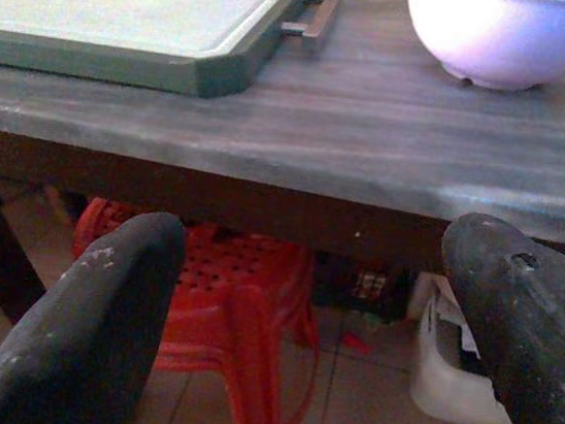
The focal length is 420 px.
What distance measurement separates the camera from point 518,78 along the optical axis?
258mm

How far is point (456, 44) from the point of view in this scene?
0.255 metres

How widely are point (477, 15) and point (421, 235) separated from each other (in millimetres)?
128

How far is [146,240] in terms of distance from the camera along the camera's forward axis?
81mm

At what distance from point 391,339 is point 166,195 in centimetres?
76.4

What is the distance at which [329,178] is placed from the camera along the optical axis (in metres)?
0.208

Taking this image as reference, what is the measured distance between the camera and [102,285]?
67 mm

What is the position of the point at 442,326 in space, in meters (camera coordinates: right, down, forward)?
(0.276, 0.196, 0.709)

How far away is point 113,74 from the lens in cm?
24.8

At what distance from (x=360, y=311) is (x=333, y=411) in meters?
0.220

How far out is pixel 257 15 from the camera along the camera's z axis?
0.948 feet

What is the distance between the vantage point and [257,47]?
26.7 centimetres

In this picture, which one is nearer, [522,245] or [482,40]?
[522,245]

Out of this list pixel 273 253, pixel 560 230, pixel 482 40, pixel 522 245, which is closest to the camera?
pixel 522 245

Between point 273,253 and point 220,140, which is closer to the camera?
point 220,140

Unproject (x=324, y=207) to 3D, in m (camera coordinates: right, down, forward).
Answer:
(0.023, -0.002, 0.227)

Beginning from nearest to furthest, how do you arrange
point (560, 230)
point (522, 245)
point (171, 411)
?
point (522, 245) → point (560, 230) → point (171, 411)

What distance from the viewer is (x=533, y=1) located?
0.697 feet

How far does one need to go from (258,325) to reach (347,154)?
0.334 m

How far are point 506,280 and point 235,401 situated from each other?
59.1 cm

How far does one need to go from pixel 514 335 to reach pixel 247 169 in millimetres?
166

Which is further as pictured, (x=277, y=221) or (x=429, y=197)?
(x=277, y=221)

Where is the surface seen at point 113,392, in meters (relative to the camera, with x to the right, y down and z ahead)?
(-0.027, 0.029, 0.067)
